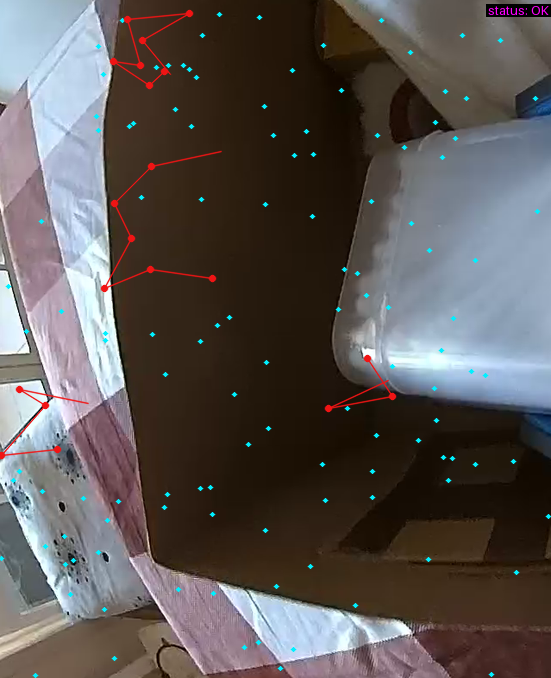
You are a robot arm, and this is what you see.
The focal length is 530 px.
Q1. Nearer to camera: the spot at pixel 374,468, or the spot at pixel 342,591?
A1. the spot at pixel 342,591

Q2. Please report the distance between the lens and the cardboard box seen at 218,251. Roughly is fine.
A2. approx. 15 centimetres

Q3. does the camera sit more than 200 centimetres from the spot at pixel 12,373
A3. no

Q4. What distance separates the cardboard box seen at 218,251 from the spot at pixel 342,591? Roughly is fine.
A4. approx. 10 centimetres

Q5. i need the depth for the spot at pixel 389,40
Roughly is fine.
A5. approx. 12 centimetres

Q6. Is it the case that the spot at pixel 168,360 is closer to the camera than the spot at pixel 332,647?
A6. yes

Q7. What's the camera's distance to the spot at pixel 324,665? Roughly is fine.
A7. approx. 30 centimetres

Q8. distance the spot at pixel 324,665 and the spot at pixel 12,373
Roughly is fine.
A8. approx. 140 centimetres

